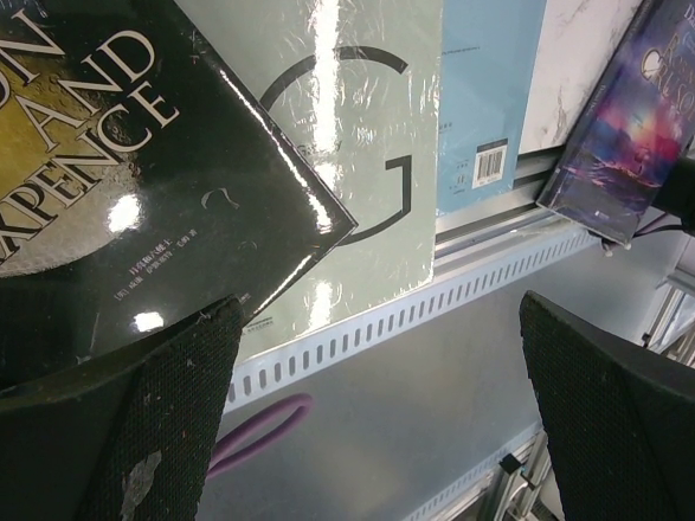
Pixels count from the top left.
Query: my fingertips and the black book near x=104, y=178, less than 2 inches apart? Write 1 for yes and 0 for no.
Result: 0
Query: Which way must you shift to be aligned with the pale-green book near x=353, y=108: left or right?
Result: left
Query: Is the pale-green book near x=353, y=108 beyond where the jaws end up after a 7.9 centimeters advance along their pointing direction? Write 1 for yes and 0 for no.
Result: 1
